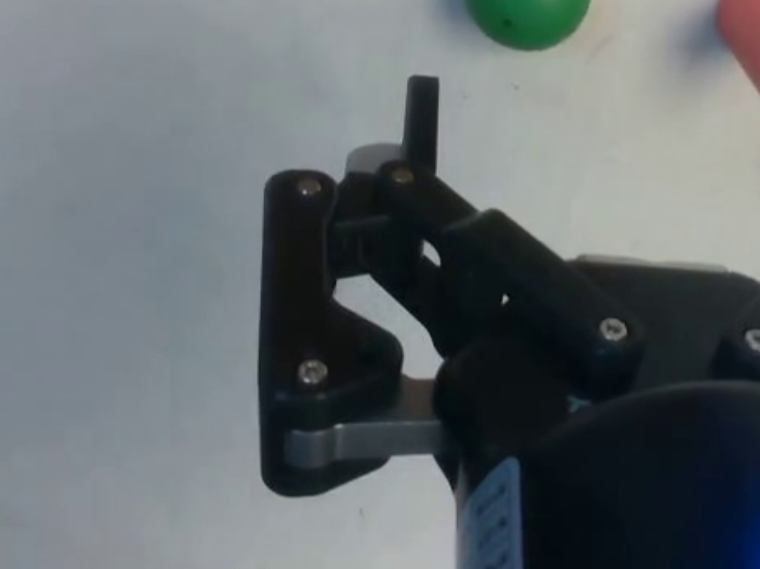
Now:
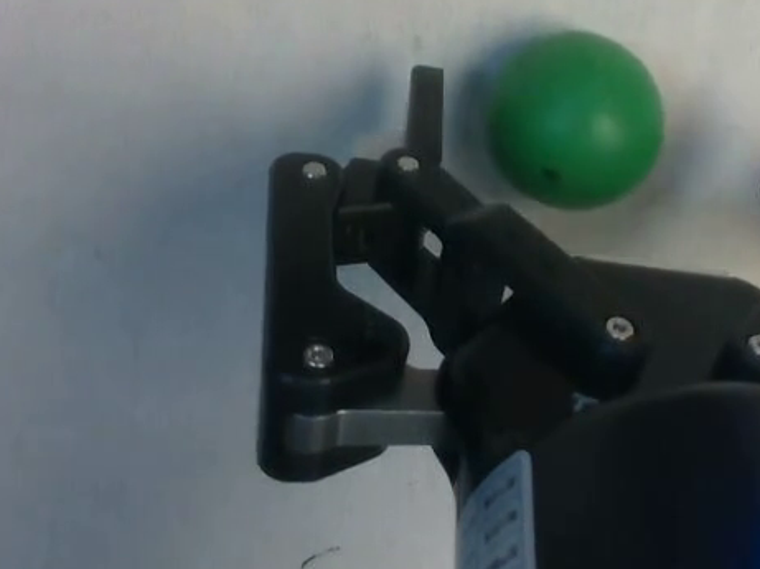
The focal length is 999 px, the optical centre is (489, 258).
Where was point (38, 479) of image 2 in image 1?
[161, 264]
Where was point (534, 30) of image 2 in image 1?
out of view
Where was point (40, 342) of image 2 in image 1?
[161, 159]
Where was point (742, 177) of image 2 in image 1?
[667, 30]
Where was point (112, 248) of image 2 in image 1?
[209, 88]
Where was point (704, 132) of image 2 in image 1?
out of view
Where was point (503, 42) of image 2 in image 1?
out of view
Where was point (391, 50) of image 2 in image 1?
out of view
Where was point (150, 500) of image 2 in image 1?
[241, 282]
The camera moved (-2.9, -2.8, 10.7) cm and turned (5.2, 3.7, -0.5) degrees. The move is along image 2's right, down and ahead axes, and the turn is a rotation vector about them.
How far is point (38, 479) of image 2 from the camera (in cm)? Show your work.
Same point in image 1: (161, 264)
Lens distortion: small
Corrected for the turn = (161, 264) rotated by (-5.2, -3.7, 0.5) degrees = (86, 353)
Parallax in y = 353 - 479 = -126 px
Pixels from centre = 353 - 258 = 95 px
Depth = (focal length * move down - pixels from centre * move ahead) / parallax = (999 * (-2.8) - 95 * 10.7) / (-126) = (-2797.2 - 1016.5) / (-126) = -3813.7 / (-126) = 30.3 cm
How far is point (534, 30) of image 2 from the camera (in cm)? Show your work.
Same point in image 1: out of view, so can't triangulate
Estimated depth: about 25.4 cm
